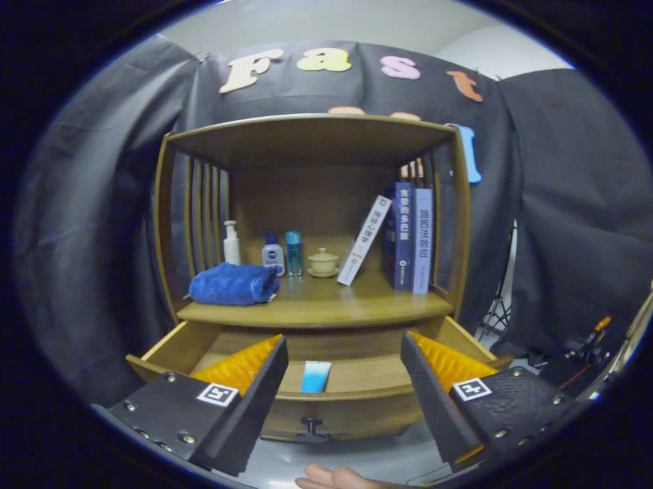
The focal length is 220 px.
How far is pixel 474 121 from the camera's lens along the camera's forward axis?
69.4 cm

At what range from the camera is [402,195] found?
45.0 centimetres

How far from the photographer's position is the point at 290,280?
0.589 meters

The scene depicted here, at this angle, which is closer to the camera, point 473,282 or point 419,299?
point 419,299

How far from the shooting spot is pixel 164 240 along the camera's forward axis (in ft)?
1.087

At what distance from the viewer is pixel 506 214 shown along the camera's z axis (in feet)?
2.466

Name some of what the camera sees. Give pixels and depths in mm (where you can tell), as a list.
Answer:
- stand (498, 315)
- light blue tube (315, 375)
- lidded cup (322, 263): 602 mm
- shelf roof (312, 132): 381 mm
- folded blue towel (232, 284): 396 mm
- dark knob (311, 426)

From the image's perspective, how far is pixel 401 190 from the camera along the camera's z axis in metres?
0.449

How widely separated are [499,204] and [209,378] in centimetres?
105.9

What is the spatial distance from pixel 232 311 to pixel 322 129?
0.425m

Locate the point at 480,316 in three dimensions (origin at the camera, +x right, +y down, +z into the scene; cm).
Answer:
(74.1, 39.9, 83.7)

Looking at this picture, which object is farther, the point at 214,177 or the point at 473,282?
the point at 473,282

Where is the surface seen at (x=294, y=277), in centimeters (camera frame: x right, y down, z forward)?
(-9.2, 10.5, 61.6)

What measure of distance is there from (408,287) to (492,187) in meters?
0.680

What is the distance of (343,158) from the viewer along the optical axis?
0.563 meters

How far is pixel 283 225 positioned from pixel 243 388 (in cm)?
62.9

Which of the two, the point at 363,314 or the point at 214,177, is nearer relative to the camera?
the point at 363,314

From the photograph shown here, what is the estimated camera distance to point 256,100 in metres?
0.699
